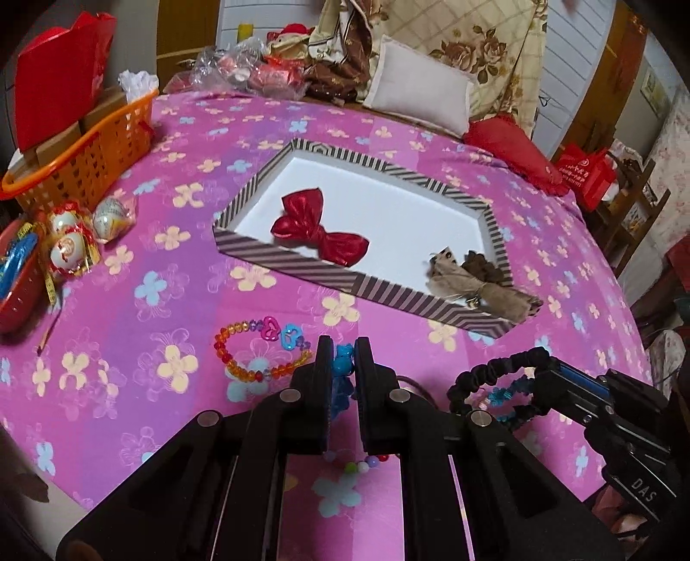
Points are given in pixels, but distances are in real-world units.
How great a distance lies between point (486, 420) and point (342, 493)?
153mm

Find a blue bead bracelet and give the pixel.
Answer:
[343, 380]

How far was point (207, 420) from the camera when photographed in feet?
0.211

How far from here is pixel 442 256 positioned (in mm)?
287

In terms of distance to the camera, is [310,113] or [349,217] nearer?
[349,217]

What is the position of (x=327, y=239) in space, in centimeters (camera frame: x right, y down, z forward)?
(-1.5, -4.4, 26.9)

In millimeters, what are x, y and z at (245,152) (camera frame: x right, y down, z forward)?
(-160, -217, 387)

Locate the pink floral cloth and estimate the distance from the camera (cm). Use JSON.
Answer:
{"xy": [130, 302], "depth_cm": 20.1}

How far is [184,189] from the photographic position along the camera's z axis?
0.288m

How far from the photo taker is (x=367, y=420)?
70mm

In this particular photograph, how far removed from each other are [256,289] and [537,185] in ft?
2.821

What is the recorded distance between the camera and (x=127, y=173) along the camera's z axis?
313mm

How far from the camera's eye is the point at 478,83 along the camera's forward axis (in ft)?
2.543

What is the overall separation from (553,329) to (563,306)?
0.078 m

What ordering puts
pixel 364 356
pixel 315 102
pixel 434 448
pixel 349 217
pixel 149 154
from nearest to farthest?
pixel 434 448
pixel 364 356
pixel 349 217
pixel 149 154
pixel 315 102

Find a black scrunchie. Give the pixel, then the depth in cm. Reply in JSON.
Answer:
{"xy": [487, 376], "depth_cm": 13.5}

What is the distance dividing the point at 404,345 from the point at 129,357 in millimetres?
254

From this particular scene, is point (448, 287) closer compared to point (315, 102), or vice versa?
point (448, 287)

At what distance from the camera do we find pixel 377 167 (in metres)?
0.374

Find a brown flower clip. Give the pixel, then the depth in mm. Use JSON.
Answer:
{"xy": [481, 263], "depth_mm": 299}

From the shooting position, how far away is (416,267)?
299mm
